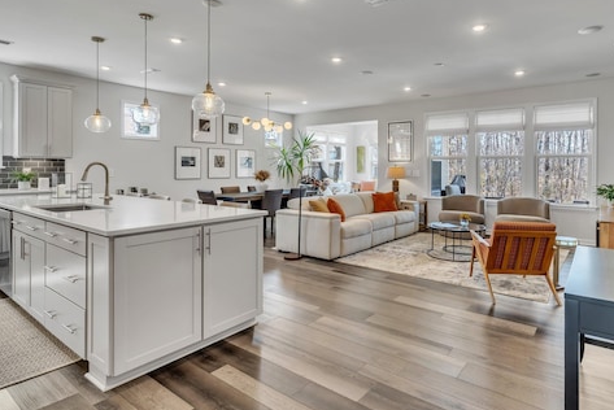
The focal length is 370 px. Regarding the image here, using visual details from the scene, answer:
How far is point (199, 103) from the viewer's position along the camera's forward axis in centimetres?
347

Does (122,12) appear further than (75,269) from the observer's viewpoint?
Yes

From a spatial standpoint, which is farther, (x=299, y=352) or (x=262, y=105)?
(x=262, y=105)

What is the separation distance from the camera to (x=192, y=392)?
2304 mm

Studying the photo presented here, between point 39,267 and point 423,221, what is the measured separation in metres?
6.48

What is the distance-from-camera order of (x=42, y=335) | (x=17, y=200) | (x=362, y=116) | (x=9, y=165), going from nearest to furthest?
1. (x=42, y=335)
2. (x=17, y=200)
3. (x=9, y=165)
4. (x=362, y=116)

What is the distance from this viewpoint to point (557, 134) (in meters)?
6.12

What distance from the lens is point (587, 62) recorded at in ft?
15.3

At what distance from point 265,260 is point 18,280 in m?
2.60

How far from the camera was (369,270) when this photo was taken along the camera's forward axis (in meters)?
4.68

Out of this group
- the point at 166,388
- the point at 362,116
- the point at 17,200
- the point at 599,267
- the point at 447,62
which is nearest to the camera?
the point at 599,267

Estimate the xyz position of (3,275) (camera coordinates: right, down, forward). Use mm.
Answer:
(-2886, 657, 3956)

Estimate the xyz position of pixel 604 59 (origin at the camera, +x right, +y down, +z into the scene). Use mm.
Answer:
(4084, -2001, 4466)

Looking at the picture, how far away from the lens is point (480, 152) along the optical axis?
700cm

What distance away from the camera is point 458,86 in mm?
6325

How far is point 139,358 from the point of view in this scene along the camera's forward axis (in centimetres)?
245

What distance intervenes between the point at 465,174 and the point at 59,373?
6.91 m

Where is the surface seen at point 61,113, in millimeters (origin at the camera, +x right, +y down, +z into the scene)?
(-3740, -1441, 6038)

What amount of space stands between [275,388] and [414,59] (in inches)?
170

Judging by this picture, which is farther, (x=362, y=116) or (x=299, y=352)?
(x=362, y=116)

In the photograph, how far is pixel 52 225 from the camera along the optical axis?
2.88 meters

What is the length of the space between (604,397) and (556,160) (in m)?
5.41

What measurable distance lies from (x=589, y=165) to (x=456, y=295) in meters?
4.33
